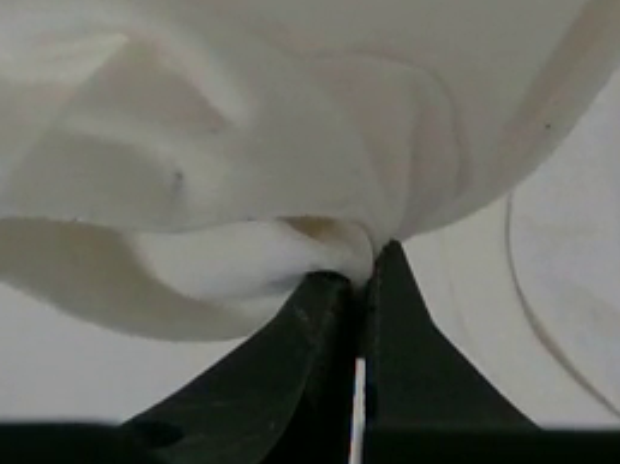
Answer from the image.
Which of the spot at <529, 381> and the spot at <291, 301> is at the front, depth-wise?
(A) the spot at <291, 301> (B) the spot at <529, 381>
A
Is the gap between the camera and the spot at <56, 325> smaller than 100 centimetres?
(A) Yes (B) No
A
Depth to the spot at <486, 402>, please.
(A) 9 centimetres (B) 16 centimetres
A
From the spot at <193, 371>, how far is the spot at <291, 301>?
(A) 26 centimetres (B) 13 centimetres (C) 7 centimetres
A
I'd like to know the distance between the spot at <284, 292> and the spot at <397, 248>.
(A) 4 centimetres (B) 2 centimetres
B
